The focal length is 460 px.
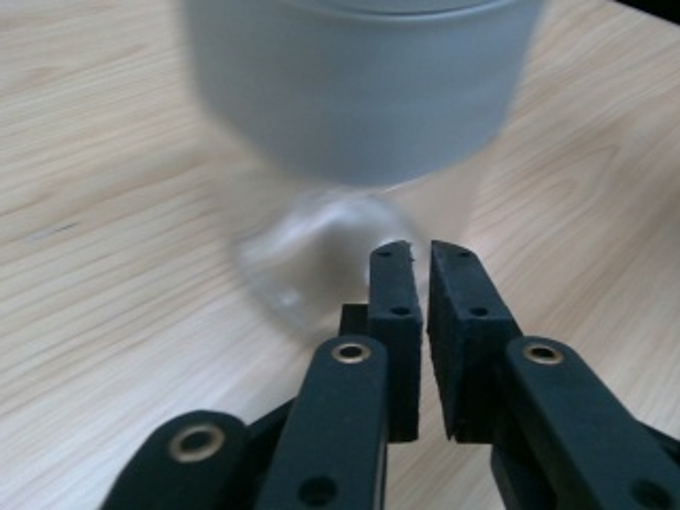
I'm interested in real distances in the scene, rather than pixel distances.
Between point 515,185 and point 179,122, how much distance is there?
0.830 feet

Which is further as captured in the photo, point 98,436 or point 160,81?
point 160,81

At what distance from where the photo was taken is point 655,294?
11.17 inches

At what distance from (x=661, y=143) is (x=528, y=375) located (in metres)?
0.424

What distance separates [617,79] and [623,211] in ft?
0.647

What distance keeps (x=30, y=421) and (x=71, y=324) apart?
0.157ft

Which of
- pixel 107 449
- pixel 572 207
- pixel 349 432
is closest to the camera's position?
pixel 349 432

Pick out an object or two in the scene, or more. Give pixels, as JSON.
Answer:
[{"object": "container", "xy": [334, 239]}]

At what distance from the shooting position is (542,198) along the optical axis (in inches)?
13.11

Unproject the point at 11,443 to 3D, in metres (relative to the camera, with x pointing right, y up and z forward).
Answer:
(-0.133, -0.076, 0.196)

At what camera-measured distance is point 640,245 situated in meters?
0.310

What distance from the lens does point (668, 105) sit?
1.388ft

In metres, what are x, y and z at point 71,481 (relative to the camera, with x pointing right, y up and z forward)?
(-0.106, -0.089, 0.189)

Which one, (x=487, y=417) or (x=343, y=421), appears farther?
(x=487, y=417)

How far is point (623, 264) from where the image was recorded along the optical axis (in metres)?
0.298

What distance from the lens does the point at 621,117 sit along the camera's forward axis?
0.404m

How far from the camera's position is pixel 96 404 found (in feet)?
0.689

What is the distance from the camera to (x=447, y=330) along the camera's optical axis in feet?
0.297
